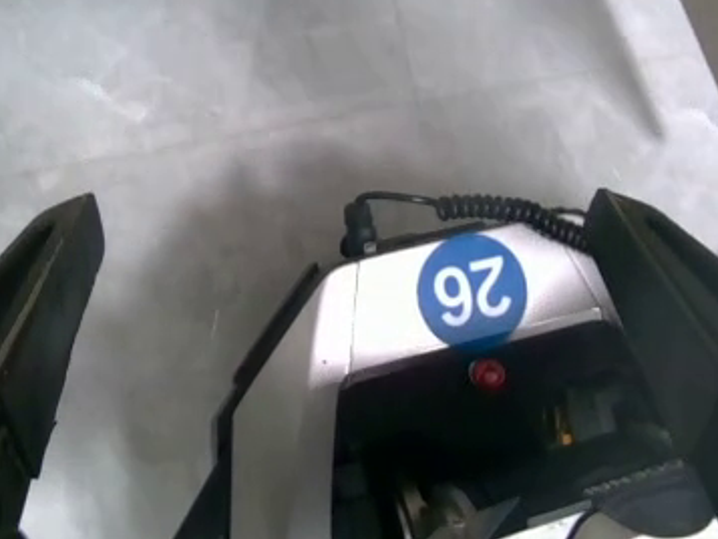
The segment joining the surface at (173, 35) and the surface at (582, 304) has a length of 52.4 cm.
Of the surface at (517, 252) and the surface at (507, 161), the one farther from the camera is the surface at (507, 161).
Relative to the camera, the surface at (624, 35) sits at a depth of 89.3 cm.
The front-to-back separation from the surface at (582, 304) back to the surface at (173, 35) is 15.1 cm.
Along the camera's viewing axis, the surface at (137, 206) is 72.2 cm out.
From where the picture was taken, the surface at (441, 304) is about 54.3 cm away.
